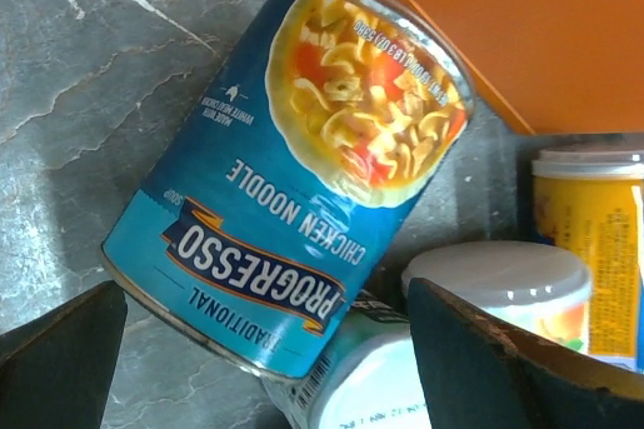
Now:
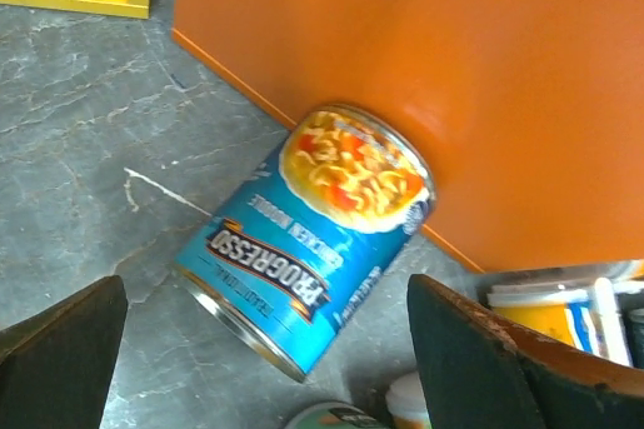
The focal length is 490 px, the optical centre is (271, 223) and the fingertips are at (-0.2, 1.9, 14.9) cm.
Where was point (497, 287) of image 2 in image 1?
[548, 152]
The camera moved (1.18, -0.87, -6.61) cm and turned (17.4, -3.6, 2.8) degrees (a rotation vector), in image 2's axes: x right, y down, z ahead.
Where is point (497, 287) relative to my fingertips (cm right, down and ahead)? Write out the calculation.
In image 1: (548, 152)
Lens distortion: small
Without the rotation = (548, 152) rotated by (-17.4, 3.6, -2.8) degrees = (589, 287)
Shift in x = 589 − 497 = 92 px
Pixels from centre = 589 − 271 = 318 px
Depth = (focal length × move right − pixels from centre × move ahead) ÷ shift = (490 × 1.18 − 318 × (-6.61)) ÷ 92 = (578.2 − (-2101.98)) ÷ 92 = 2680.18 ÷ 92 = 29.1 cm
Right of the camera = (x − centre x) × depth ÷ focal length = (497 − 271) × 29.1 ÷ 490 = 13.4 cm
Down from the camera = (y − centre y) × depth ÷ focal length = (287 − 223) × 29.1 ÷ 490 = 3.8 cm
Offset = (right, down, depth) − fingertips = (13.4, 3.8, 29.1) − (-0.2, 1.9, 14.9) = (13.6, 1.9, 14.2) cm
Would the fingertips close on that exact spot? no
